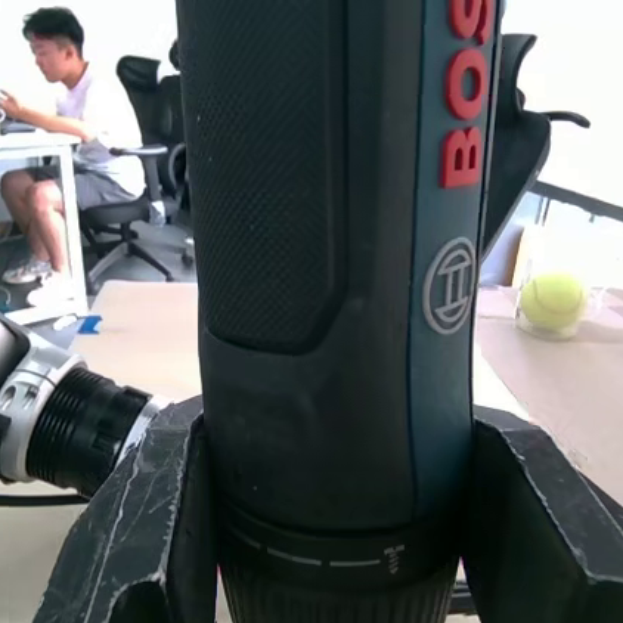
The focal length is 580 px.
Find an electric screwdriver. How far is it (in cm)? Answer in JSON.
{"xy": [340, 114], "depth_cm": 5.7}
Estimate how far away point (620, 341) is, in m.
0.603
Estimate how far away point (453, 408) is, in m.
0.072
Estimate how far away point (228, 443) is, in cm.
7.5
